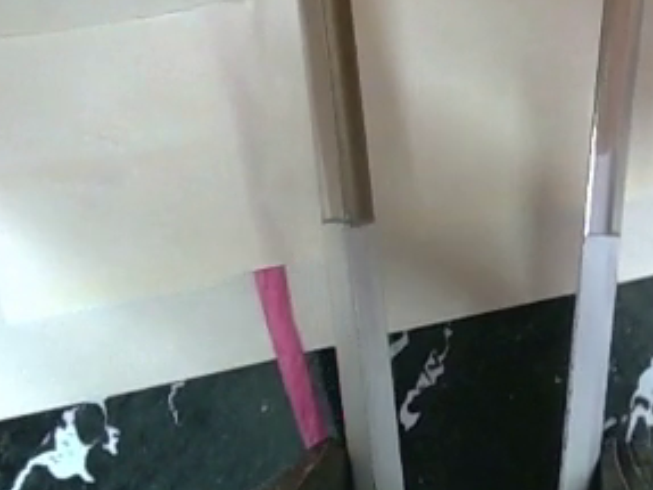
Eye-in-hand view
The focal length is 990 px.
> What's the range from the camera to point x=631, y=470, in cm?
About 11.9 cm from the camera.
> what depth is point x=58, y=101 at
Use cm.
Roughly 17.6 cm.
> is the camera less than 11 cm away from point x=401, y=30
No
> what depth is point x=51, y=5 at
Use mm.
Estimated at 176 mm.
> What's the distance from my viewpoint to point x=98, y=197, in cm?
I'd estimate 17.5 cm.
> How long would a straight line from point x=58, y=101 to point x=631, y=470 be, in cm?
They're about 11.1 cm apart.
